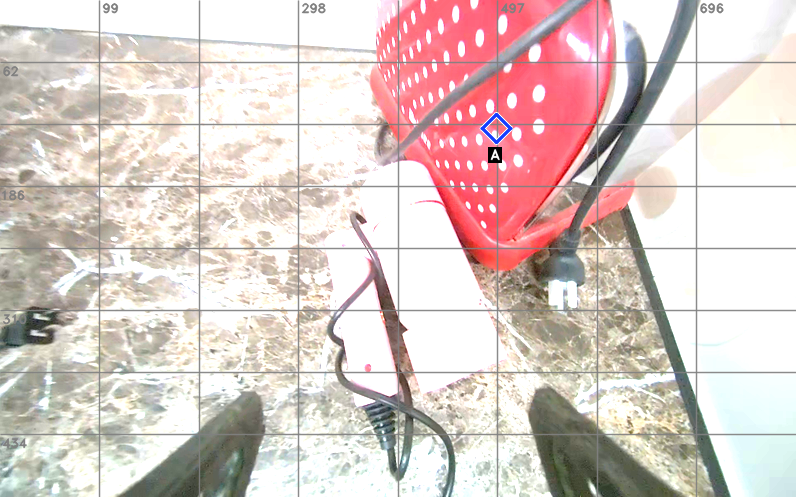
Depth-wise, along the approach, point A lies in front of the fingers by 12.2 cm.
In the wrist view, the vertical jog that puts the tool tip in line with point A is 7.2 cm up.
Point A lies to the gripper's right.
